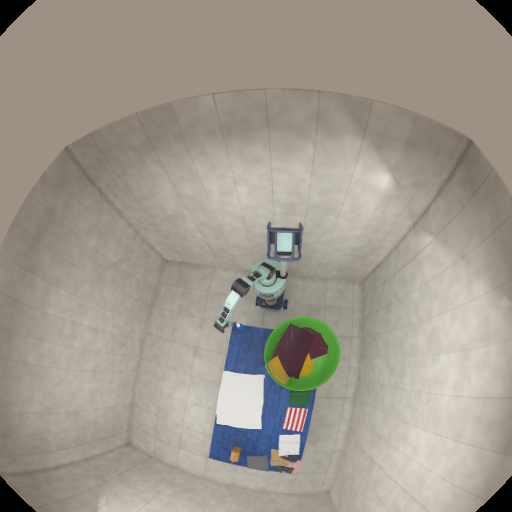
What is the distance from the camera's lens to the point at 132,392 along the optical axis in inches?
94.34

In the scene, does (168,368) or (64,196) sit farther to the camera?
(168,368)

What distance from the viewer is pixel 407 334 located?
1419mm

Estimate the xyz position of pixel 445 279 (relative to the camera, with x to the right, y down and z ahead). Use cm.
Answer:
(139.4, 17.3, 102.7)

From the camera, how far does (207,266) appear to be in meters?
3.336

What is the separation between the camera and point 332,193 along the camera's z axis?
1486 mm

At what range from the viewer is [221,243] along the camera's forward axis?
8.426ft

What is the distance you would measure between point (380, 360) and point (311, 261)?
154.3 centimetres

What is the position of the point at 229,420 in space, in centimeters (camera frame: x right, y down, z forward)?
(-28.0, 173.8, 164.4)

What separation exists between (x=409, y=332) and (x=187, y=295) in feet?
10.036

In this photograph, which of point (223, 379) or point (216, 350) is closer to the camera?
point (223, 379)

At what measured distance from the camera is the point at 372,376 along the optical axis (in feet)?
6.141

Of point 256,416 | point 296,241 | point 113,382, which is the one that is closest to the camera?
point 296,241

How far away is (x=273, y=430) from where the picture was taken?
5.103 ft

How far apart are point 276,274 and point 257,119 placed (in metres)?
1.323

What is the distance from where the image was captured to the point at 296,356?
1.902 m

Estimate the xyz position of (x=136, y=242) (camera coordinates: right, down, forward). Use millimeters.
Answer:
(-1763, -199, 2640)

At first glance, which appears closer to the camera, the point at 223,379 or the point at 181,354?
the point at 223,379

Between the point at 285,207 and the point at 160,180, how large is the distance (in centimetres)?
117.3

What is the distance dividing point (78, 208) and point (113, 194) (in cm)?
46.1

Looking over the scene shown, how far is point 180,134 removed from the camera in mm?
1181

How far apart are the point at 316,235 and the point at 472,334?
1.703m

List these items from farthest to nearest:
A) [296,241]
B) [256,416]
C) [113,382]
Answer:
[113,382] > [256,416] > [296,241]
